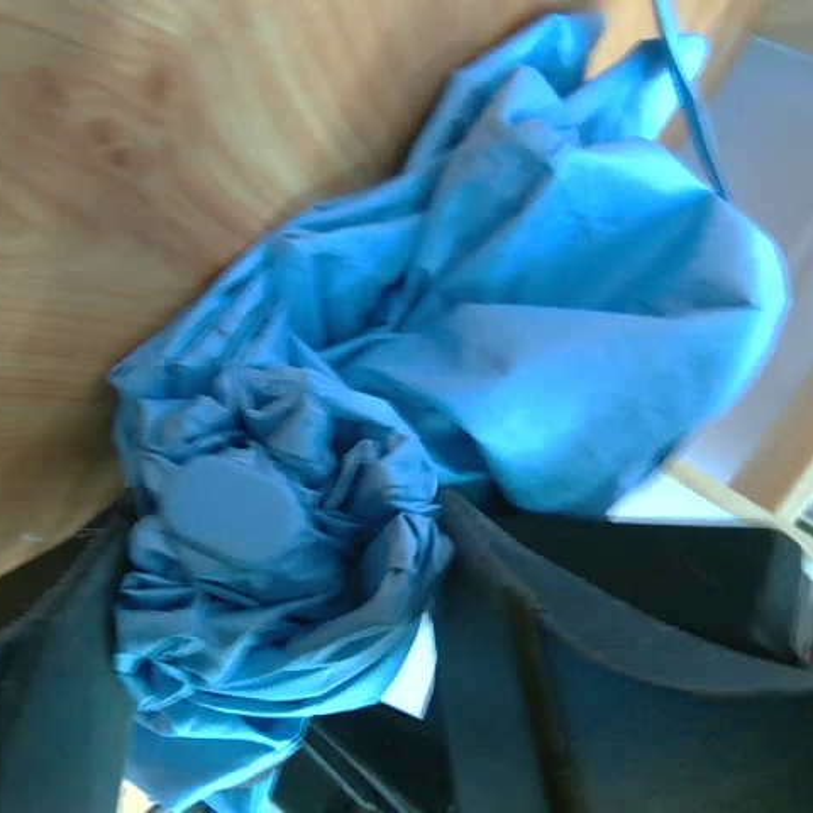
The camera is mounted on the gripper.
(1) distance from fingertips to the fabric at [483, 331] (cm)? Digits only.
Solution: 5.3
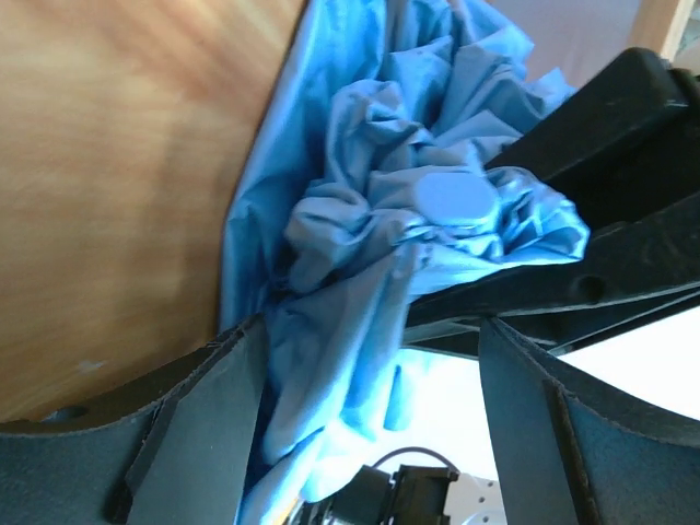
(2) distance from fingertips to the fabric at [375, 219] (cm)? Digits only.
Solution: 4.4
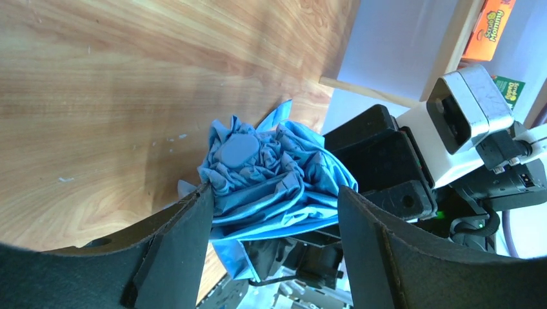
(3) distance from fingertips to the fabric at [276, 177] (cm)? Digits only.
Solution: 0.8
